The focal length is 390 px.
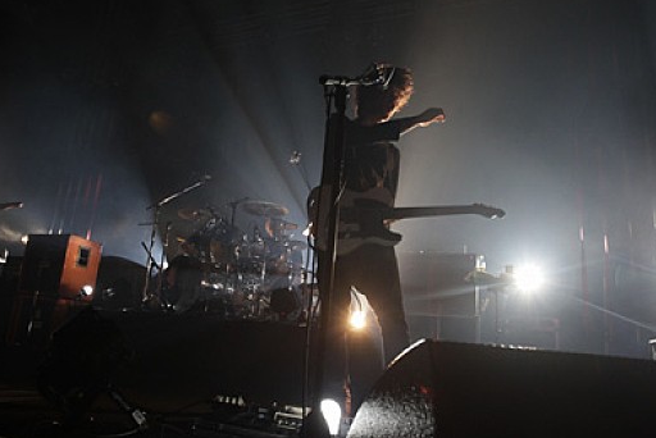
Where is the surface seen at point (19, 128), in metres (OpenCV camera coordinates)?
(-6.91, -2.02, 8.14)

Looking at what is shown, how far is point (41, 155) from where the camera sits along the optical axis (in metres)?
8.56

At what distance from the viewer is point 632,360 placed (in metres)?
0.76

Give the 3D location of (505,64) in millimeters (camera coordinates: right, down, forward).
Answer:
(3553, -3133, 8841)

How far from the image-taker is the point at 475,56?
28.8 ft

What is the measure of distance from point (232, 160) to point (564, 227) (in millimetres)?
7977

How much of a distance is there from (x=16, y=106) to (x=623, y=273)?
499 inches

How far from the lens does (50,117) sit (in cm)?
858

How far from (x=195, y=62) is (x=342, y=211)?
8.56m

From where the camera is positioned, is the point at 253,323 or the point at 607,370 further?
the point at 253,323

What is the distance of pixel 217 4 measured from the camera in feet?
28.0

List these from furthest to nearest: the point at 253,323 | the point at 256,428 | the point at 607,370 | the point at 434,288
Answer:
1. the point at 434,288
2. the point at 253,323
3. the point at 256,428
4. the point at 607,370

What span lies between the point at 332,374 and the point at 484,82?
826cm

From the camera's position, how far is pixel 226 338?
4007mm

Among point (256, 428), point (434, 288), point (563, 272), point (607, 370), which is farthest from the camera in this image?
point (563, 272)

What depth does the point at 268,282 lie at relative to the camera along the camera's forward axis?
24.7ft

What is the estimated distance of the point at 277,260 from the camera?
7.43 meters

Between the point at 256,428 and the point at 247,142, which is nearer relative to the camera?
the point at 256,428

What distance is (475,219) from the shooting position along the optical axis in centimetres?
964

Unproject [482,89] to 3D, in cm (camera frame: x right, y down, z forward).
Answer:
(321, -274, 909)

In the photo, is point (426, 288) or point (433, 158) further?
point (433, 158)

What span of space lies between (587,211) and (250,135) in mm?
7768

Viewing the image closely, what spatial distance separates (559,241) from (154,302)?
858cm
